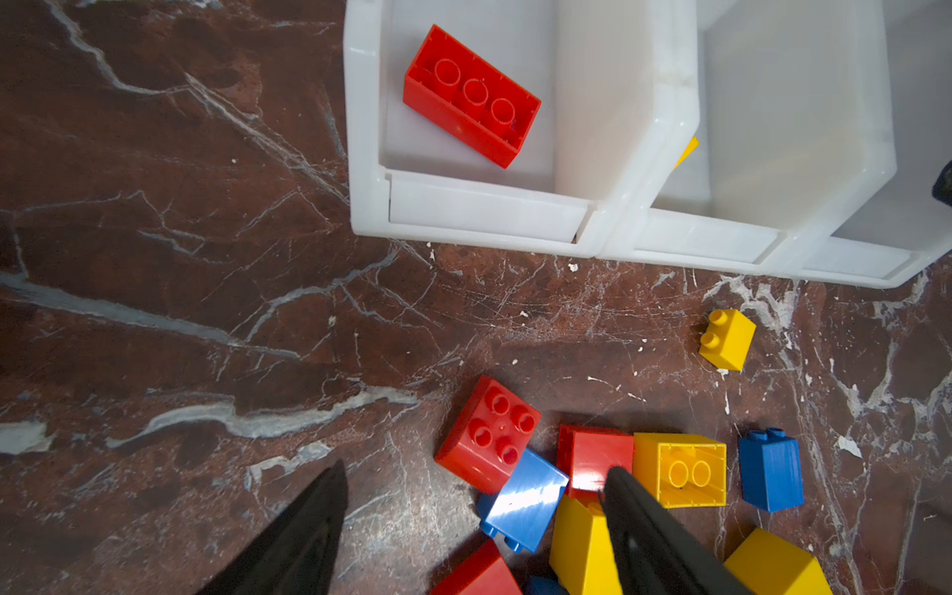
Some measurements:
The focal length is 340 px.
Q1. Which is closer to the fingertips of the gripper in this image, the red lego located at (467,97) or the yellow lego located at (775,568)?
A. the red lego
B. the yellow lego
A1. A. the red lego

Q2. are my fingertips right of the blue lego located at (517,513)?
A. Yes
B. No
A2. B. No

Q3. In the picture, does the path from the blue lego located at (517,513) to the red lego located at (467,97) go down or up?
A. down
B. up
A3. B. up

